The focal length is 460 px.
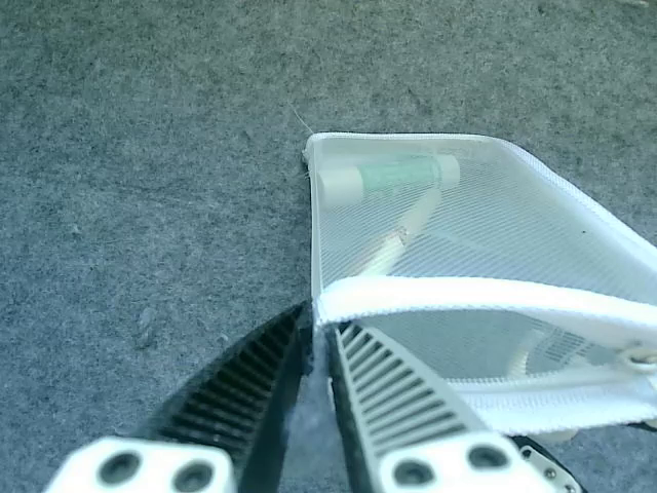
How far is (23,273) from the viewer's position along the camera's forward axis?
0.30 meters

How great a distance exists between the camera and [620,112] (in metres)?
0.31

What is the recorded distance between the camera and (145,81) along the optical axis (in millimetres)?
308

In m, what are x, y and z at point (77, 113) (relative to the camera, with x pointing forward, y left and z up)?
(0.307, 0.164, 0.087)

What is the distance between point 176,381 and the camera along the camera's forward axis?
293 mm

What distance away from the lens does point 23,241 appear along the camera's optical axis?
30.0 cm

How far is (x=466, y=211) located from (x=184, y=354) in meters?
0.20

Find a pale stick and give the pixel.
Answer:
(395, 242)

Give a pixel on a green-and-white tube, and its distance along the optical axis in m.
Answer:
[390,175], 0.297 m

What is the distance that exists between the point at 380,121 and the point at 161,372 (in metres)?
0.21

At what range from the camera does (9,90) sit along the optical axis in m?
0.31

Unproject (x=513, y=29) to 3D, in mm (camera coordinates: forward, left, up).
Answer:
(312, -124, 145)

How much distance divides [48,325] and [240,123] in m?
0.18

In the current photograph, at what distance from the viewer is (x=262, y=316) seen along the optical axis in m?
0.30

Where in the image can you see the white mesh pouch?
(494,227)

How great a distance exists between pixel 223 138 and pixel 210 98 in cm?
2.8

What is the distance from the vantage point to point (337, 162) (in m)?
0.30
